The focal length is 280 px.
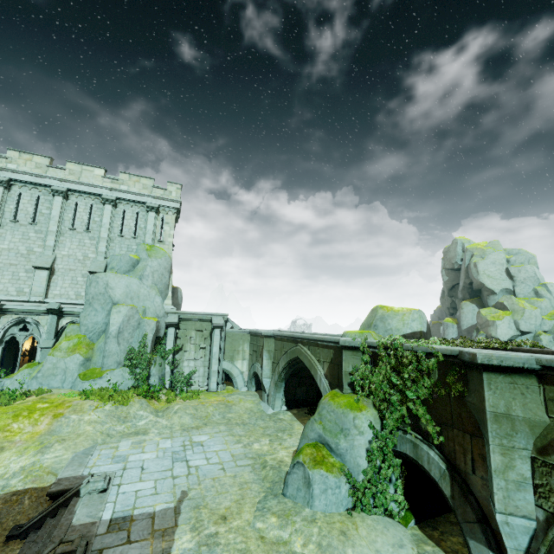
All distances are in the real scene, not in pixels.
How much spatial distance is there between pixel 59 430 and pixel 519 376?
17.2m

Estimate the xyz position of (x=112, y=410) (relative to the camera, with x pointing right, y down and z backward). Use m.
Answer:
(-8.71, 7.06, -14.63)

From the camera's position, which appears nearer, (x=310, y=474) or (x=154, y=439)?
(x=310, y=474)

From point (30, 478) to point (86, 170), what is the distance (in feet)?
66.0

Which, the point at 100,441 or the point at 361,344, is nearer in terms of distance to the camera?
the point at 361,344

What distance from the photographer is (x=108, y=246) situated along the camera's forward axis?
69.7ft

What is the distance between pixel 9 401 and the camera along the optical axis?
1447 cm

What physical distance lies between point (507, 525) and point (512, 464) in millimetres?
1142

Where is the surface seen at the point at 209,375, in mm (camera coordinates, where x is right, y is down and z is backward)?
(-5359, 7748, -21844)

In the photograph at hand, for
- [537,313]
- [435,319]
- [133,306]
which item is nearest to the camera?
[133,306]

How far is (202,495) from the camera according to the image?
29.1 ft

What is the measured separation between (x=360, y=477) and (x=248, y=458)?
516 cm

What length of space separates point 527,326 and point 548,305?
459 centimetres

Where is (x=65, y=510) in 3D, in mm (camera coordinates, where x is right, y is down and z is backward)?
(-6304, 6948, -8250)

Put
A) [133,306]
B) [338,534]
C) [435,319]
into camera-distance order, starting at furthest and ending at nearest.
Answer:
[435,319], [133,306], [338,534]

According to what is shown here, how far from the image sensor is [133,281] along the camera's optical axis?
65.6ft

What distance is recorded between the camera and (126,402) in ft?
50.4

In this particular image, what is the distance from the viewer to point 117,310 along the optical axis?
18234 millimetres

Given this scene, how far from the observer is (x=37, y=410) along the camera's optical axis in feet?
44.2

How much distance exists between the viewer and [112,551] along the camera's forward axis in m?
6.58

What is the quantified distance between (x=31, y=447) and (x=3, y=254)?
46.4 feet

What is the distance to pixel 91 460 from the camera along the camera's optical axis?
1077 cm

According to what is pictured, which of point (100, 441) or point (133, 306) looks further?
point (133, 306)
